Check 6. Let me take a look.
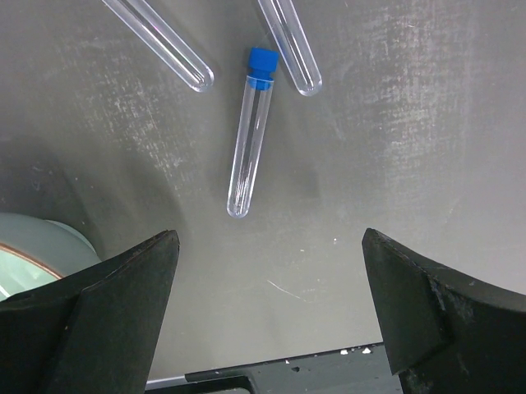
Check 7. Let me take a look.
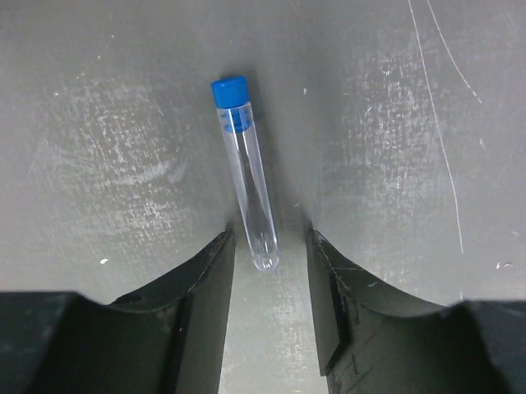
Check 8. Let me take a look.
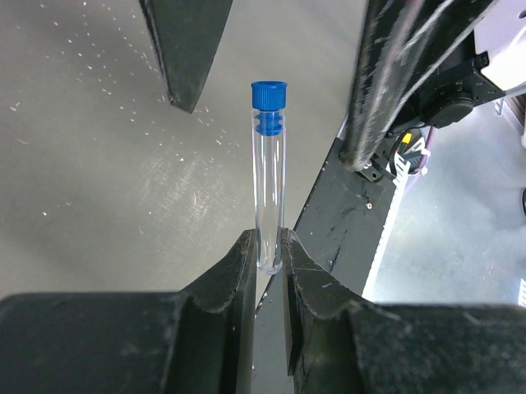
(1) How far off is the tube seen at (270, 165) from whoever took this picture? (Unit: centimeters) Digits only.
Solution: 12
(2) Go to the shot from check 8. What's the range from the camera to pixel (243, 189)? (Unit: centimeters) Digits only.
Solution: 31
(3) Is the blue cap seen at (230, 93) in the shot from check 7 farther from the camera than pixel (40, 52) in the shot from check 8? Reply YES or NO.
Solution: NO.
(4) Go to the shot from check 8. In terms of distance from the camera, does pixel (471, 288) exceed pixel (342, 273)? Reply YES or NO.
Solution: YES.
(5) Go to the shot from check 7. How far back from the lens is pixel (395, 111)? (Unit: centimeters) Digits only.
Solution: 13
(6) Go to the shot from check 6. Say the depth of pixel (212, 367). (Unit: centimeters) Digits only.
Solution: 25
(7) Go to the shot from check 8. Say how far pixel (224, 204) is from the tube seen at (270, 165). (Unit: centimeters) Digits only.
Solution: 18
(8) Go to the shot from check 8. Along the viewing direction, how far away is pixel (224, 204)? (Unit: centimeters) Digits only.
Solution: 30
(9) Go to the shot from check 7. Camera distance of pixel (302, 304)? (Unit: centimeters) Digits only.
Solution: 17
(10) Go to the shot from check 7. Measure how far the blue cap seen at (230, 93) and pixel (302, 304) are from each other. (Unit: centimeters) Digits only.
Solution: 11
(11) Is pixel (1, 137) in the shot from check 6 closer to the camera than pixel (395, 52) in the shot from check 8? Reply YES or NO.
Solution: NO.
